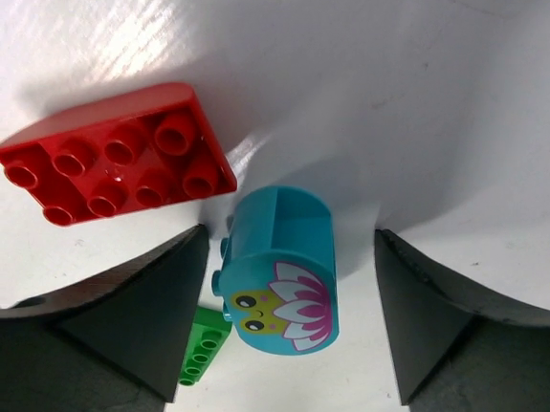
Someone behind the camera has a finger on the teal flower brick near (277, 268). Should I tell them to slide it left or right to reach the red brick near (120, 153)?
left
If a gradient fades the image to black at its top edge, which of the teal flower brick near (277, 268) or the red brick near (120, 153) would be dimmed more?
the red brick
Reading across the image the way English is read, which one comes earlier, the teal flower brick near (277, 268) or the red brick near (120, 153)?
the red brick
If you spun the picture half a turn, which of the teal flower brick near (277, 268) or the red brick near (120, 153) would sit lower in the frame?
the red brick
